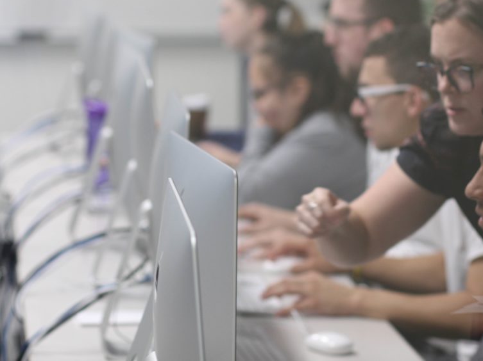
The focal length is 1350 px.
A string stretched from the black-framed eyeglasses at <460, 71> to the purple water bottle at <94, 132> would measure one hundred fifty-three centimetres.
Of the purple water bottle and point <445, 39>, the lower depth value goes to point <445, 39>.
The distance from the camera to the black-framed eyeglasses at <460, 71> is two hundred thirty-six centimetres.
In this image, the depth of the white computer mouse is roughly two hundred forty-eight centimetres.
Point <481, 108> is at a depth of two hundred thirty centimetres.
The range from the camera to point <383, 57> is two hundred seventy centimetres.
